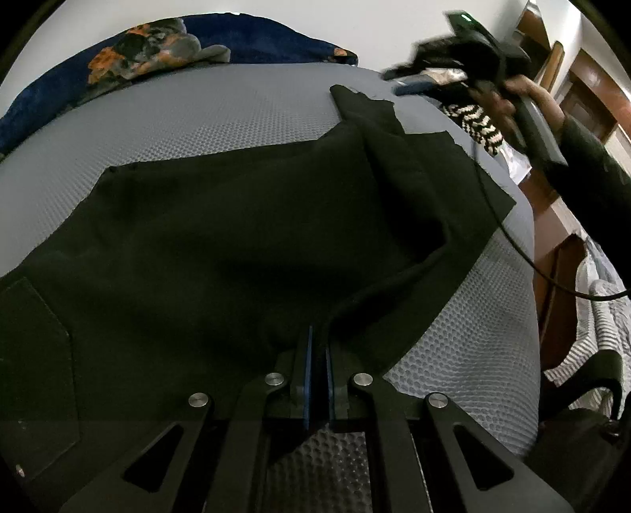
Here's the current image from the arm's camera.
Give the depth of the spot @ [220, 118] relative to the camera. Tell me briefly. The camera is separated from the spot @ [220, 118] by 9.1 inches.
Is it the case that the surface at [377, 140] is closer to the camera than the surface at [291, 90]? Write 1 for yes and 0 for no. 1
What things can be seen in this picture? There is a dark garment on a grey textured surface, a blue cloth with an orange floral pattern, black gripper jaws, and a hand holding a black device with a cable.
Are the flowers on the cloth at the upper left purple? No, the flowers that stand out on that cloth are orange.
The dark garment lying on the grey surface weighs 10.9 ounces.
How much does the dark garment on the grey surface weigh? 10.9 ounces
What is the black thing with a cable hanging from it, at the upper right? It is a hand-held device, gripped in a person's hand.
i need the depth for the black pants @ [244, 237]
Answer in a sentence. The black pants @ [244, 237] lie at roughly 5.6 inches from the camera.
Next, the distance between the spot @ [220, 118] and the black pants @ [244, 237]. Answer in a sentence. The straight-line distance between the spot @ [220, 118] and the black pants @ [244, 237] is 7.2 inches.
